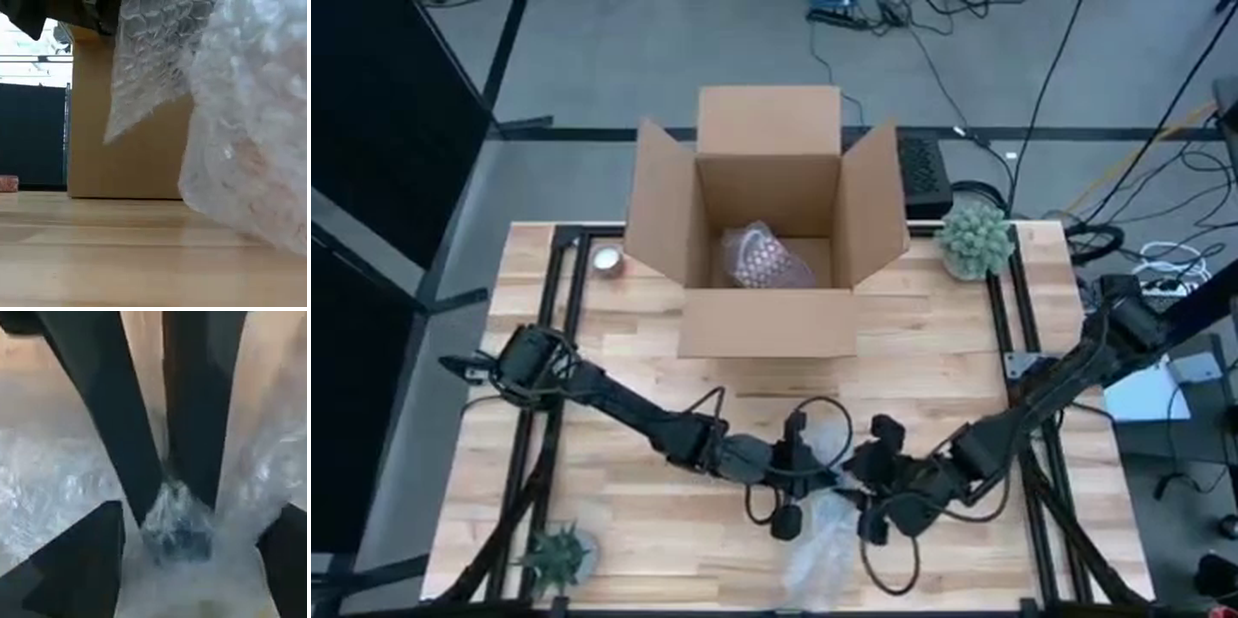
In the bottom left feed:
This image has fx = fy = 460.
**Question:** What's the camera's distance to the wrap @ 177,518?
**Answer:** 9cm

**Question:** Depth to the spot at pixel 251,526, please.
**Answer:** 11cm

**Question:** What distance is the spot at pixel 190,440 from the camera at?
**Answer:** 9cm

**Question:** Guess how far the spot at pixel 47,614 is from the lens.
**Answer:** 6cm

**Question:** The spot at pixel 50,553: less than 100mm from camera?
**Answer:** yes

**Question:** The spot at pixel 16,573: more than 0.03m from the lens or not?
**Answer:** yes

